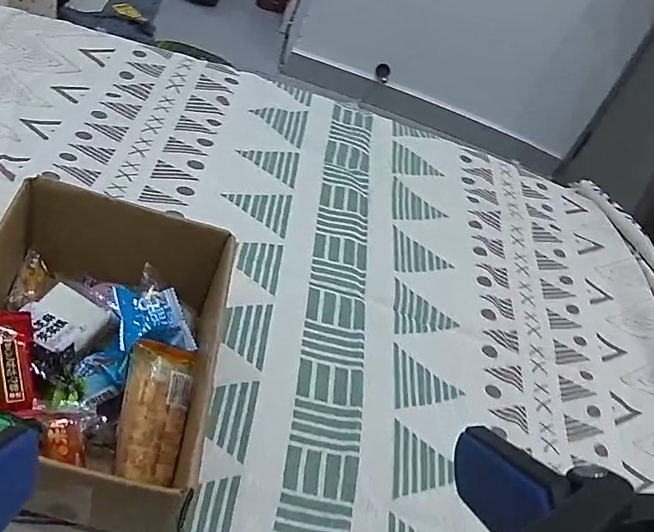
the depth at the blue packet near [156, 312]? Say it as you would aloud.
Thirty-eight centimetres

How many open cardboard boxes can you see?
One

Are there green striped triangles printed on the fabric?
Yes

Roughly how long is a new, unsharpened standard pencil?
About 19 cm

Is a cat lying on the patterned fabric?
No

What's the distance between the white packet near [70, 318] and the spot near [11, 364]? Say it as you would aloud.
Five centimetres

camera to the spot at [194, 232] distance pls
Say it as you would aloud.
Forty-two centimetres

